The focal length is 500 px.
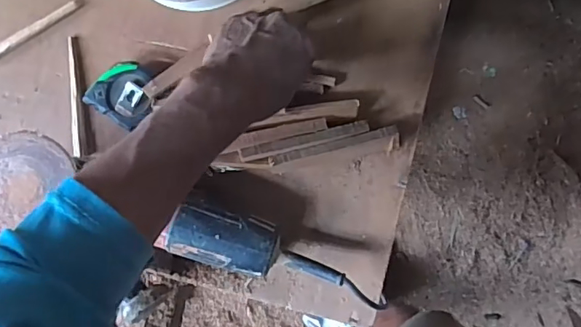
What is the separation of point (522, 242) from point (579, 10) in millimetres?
548

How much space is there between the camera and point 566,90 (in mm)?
1116

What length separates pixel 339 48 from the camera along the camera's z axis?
502 mm

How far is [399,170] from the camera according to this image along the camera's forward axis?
19.83 inches

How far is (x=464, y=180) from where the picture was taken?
3.880 feet

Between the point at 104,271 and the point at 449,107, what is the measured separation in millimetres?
1055

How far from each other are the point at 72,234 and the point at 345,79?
1.018 feet

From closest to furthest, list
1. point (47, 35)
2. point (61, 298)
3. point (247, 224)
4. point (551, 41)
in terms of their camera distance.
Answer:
point (61, 298) → point (247, 224) → point (47, 35) → point (551, 41)

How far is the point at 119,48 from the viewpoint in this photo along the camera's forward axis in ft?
1.728

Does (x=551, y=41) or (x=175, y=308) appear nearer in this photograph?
(x=175, y=308)

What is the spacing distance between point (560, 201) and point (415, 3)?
2.882 ft

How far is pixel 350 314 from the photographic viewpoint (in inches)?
20.75

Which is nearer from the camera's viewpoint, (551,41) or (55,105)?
(55,105)

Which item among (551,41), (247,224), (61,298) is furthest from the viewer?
(551,41)

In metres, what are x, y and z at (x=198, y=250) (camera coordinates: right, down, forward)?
(-0.087, 0.082, 0.478)

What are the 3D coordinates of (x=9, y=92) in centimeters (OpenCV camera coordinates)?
(-30.9, -7.8, 55.1)

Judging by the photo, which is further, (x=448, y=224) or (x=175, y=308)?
(x=448, y=224)

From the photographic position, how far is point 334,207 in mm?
518

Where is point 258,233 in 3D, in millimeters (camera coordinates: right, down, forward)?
(-31, 66, 476)

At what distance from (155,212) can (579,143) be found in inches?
43.63

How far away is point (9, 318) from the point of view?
24.3 cm

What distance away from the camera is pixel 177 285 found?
563 mm

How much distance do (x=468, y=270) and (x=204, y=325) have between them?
0.665 m
